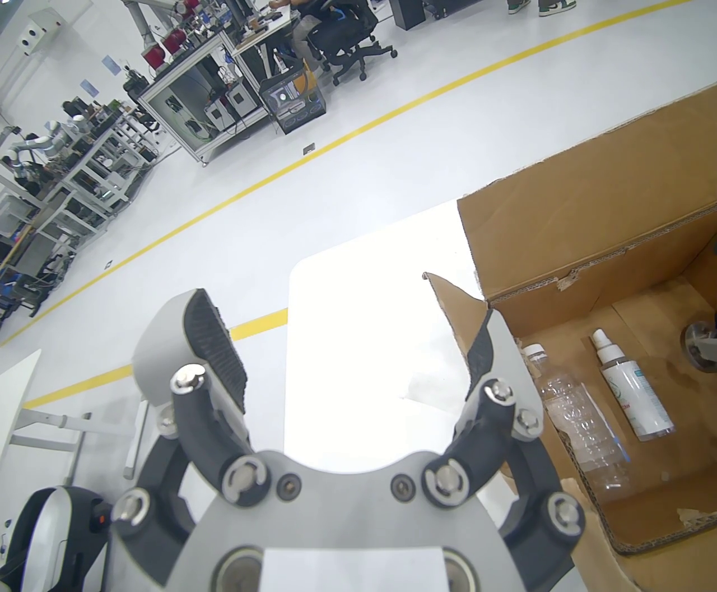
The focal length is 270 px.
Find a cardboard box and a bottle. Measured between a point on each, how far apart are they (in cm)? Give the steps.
Cardboard box: pixel (603, 233), depth ~ 25.5 cm
Bottle: pixel (571, 410), depth ~ 32.0 cm
Offset in the image plane ~ 20.6 cm
Depth offset = 32.0 - 25.5 = 6.5 cm
Distance = sqrt(offset in the image plane**2 + depth offset**2) = sqrt(20.6**2 + 6.5**2) = 21.6 cm
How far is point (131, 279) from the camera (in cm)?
252.2
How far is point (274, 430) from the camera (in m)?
1.175
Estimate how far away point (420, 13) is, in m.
2.633
